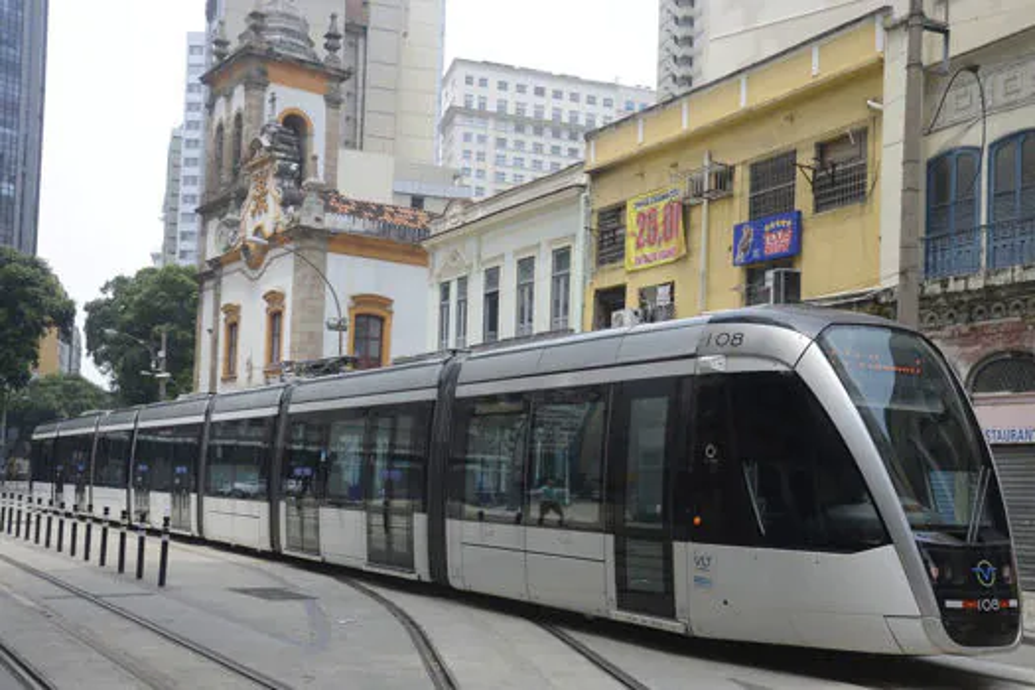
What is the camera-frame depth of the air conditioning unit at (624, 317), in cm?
1383.6
